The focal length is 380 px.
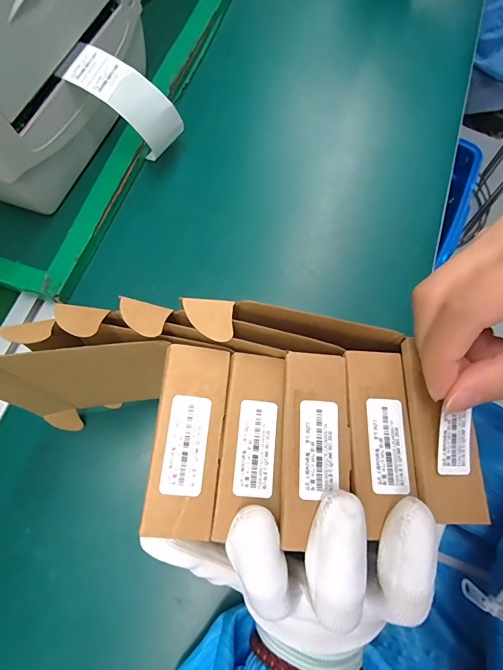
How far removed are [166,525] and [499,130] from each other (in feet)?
3.184

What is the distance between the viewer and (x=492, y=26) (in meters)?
0.605

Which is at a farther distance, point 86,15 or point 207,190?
point 207,190

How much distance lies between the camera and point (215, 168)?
2.108 ft

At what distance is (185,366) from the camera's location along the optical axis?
0.168m

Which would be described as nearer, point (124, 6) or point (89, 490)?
point (89, 490)

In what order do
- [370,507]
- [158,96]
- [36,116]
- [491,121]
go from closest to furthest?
[370,507], [36,116], [158,96], [491,121]

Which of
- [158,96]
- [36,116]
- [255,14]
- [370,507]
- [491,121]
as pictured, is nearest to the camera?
[370,507]

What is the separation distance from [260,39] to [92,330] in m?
0.600

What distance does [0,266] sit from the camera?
319mm

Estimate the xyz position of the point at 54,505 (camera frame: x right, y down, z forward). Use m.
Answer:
(-0.142, 0.123, 0.273)

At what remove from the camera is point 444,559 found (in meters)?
0.343

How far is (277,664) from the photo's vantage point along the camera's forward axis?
203mm

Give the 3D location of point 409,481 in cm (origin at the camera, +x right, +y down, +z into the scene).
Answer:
(6.6, 6.1, 15.9)

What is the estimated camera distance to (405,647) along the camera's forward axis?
32.3 cm

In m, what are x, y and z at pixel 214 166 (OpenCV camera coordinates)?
(-0.062, -0.285, 0.639)

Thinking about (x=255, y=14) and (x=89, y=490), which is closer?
(x=89, y=490)

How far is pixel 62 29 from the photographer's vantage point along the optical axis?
281 mm

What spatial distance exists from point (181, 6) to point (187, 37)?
0.879 feet

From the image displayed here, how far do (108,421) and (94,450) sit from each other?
24mm

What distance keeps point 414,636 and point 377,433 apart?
284 mm

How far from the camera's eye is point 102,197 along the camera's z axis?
345 mm

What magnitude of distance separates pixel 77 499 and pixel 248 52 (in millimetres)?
632
